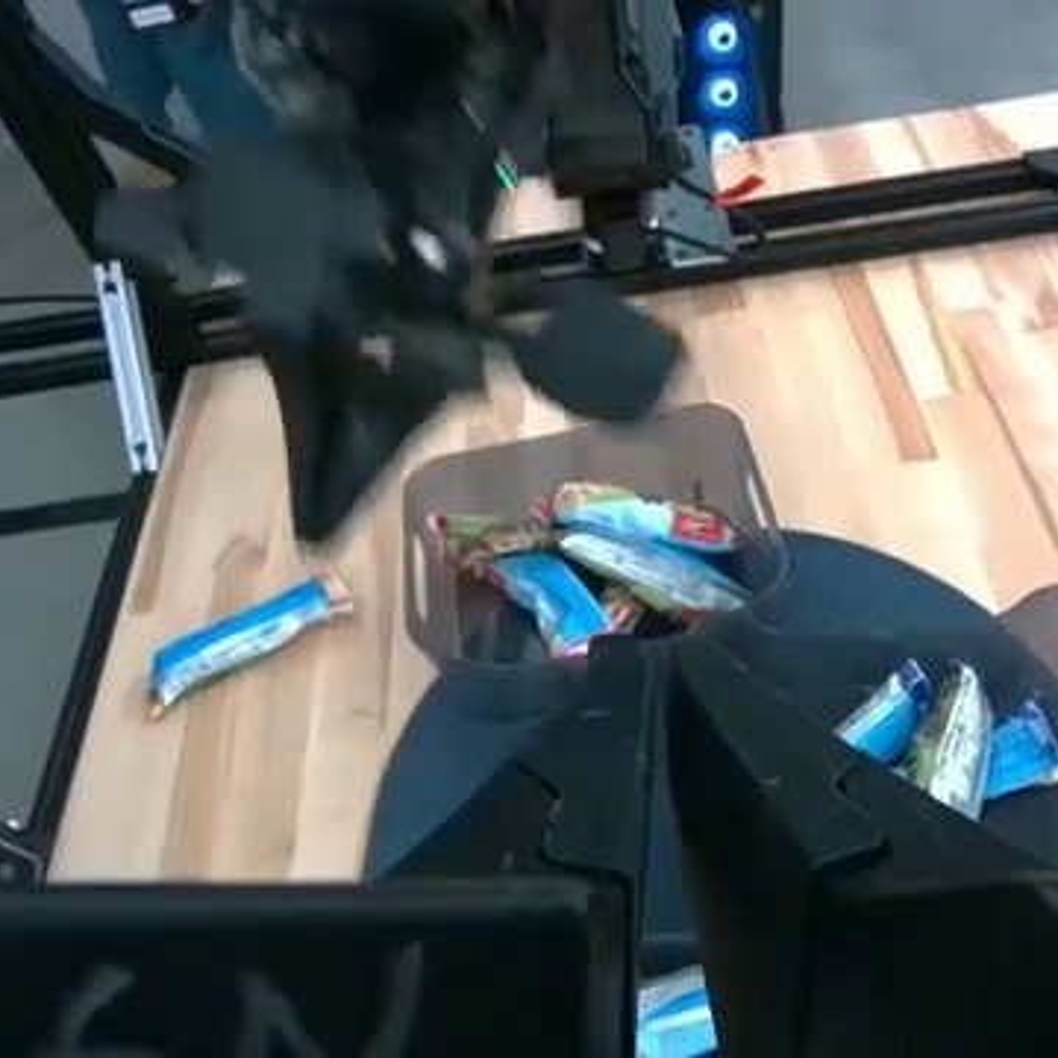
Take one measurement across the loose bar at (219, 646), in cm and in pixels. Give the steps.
True size ~ 12.6 cm
Endpoints: (150, 683), (343, 583)
Size in pixels = sqrt((343 - 150)**2 + (683 - 583)**2) = 217 px
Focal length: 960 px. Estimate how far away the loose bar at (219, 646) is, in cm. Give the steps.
Distance from the camera = focal length * true size / size in pixels = 960 * 12.6 / 217 = 55.7 cm
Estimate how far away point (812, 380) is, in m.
0.662
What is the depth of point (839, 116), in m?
2.382
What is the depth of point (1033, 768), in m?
0.457
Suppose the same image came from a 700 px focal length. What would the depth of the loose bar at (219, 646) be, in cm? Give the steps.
Distance from the camera = focal length * true size / size in pixels = 700 * 12.6 / 217 = 40.6 cm
